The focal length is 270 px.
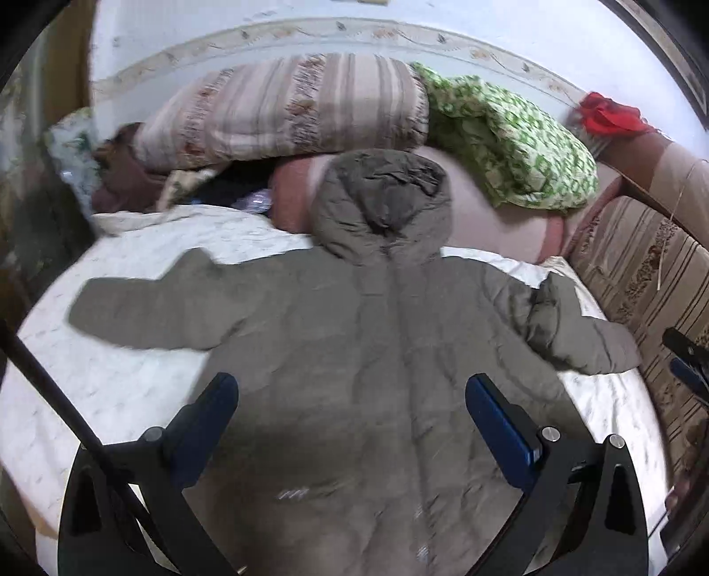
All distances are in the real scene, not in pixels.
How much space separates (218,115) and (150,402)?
0.595 meters

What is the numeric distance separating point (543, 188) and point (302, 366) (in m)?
0.590

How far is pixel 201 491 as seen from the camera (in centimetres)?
18.4

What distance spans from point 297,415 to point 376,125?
0.550 meters

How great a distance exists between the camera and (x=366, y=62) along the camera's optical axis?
0.494m

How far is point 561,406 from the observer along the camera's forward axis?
27.4 cm

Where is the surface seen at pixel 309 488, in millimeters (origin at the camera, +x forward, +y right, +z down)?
(212, -41, 183)

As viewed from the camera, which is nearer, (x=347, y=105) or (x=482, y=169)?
(x=347, y=105)

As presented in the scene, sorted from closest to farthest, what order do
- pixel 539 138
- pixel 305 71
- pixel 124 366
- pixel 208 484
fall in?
1. pixel 208 484
2. pixel 124 366
3. pixel 539 138
4. pixel 305 71

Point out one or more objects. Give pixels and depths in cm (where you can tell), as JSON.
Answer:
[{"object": "white bedspread", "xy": [115, 390]}, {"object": "patterned brown wall covering", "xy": [647, 283]}, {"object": "large olive-grey hooded jacket", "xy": [354, 336], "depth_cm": 36.0}, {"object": "red cloth", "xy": [607, 113]}]

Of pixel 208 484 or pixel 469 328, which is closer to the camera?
pixel 208 484

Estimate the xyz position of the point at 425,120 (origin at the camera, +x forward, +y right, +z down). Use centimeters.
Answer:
(49.2, 16.0, -38.7)

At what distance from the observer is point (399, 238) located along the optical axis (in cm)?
51.4

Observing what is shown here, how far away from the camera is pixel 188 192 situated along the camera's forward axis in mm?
570

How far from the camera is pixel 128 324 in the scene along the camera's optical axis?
32.4cm

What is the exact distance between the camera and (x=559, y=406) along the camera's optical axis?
275 millimetres

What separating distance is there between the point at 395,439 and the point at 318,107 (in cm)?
59.8

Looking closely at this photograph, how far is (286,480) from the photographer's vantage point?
0.706ft
